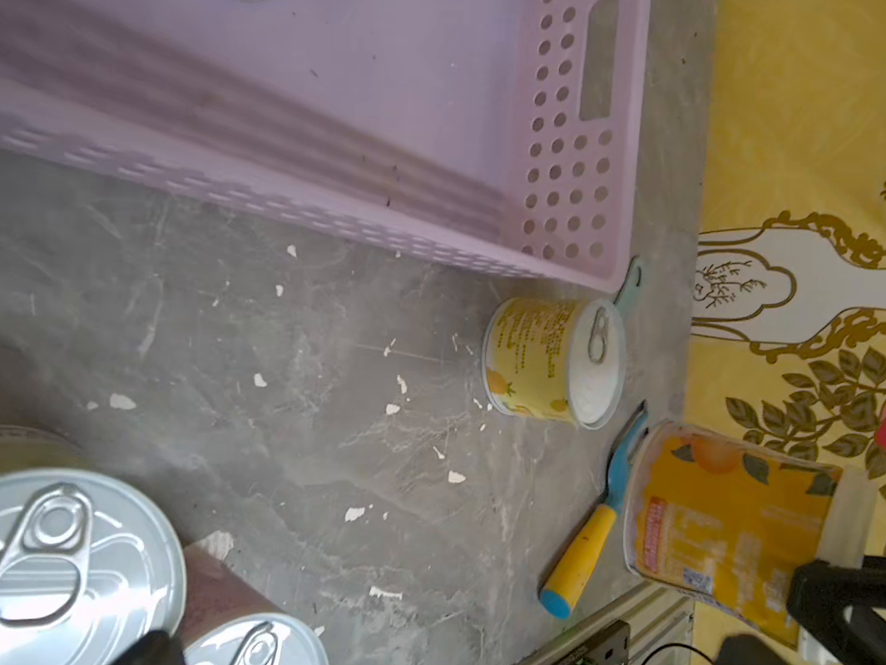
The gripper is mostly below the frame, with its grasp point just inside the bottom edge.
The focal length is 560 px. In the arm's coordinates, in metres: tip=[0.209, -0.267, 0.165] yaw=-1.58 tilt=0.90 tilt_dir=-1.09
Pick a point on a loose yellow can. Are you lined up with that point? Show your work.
Loose yellow can: at (538, 357)
Spot straight below the gripper: (111, 470)
Error right in the picture: about 0.214 m
Error up in the picture: about 0.025 m
Picture right, in the arm's axes = (cos(yaw), sin(yaw)) = (cos(-1.58), sin(-1.58)) = (-0.009, -1.000)
Picture up, in the arm's axes = (-sin(yaw), cos(yaw)) = (1.000, -0.009)
Move = error right * picture right + error up * picture up = 0.214 * (-0.009, -1.000) + 0.025 * (1.000, -0.009) = (0.023, -0.214) m
Target = tip + move = (0.209, -0.267) + (0.023, -0.214) = (0.232, -0.481) m
Distance to move = sqrt(0.023^2 + (-0.214)^2) = 0.215 m
Lined up (within 0.02 m)? 0.215 >= 0.02, so no
